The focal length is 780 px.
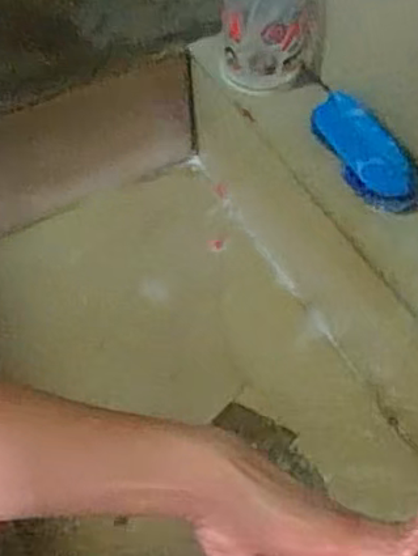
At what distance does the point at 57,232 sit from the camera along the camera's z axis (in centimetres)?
90.5

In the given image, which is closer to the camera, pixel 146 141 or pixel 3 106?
pixel 3 106

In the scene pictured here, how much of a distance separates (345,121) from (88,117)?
0.275 m

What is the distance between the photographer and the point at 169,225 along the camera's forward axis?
91.0 centimetres

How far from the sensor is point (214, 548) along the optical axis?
44.6 centimetres

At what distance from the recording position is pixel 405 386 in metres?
0.803

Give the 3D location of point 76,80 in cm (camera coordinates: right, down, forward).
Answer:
(-13.8, -20.7, 79.7)

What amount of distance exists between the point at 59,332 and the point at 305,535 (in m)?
0.538

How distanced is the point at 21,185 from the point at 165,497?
0.497 m

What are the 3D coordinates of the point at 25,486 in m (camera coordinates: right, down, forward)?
(-0.098, 0.110, 0.426)

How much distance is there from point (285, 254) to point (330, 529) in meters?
0.496

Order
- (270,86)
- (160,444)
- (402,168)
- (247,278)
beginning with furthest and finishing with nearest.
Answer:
1. (247,278)
2. (270,86)
3. (402,168)
4. (160,444)

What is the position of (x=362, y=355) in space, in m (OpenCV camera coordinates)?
(0.158, 0.078, 0.828)

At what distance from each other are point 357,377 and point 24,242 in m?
0.400

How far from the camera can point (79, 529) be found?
720 millimetres

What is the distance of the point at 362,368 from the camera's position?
0.826m

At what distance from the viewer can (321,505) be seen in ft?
1.365

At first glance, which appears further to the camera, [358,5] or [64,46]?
[64,46]

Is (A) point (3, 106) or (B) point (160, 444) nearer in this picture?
(B) point (160, 444)

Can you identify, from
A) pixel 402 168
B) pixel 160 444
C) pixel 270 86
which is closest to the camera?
pixel 160 444

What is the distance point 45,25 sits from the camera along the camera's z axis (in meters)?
0.868

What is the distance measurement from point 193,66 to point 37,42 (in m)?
0.182

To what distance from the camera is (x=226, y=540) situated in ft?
1.446
